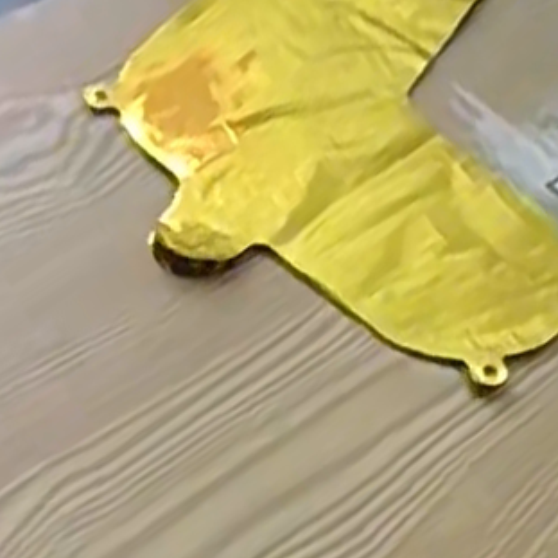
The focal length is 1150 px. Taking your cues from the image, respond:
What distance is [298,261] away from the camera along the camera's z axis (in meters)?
0.51

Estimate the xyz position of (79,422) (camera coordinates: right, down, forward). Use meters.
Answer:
(-0.077, 0.055, 0.437)

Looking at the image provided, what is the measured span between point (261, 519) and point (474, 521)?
0.08 meters

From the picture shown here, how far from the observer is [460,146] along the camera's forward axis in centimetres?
57.8

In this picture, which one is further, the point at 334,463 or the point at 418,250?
the point at 418,250

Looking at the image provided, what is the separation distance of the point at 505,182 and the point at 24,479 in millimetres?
274

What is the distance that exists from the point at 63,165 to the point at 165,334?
0.380 ft

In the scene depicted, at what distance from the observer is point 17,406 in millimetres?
438

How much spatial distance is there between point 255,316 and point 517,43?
25.1cm

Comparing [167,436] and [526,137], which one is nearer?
[167,436]

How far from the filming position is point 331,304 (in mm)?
491

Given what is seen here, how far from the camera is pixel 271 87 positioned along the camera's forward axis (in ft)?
1.92

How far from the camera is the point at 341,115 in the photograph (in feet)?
1.92

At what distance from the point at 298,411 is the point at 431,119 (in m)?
0.20

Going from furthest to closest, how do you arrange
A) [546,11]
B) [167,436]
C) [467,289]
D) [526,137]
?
[546,11]
[526,137]
[467,289]
[167,436]

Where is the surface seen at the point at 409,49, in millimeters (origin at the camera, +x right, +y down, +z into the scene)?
(70, -123, 628)

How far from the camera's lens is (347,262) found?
50.9 cm

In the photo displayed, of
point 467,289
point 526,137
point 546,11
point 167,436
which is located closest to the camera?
point 167,436

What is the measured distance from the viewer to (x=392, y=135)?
0.58 m

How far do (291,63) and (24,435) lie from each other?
0.26 m

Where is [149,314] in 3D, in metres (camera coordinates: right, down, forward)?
(-0.054, 0.015, 0.478)

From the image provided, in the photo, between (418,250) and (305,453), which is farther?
(418,250)

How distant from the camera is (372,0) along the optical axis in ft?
2.12
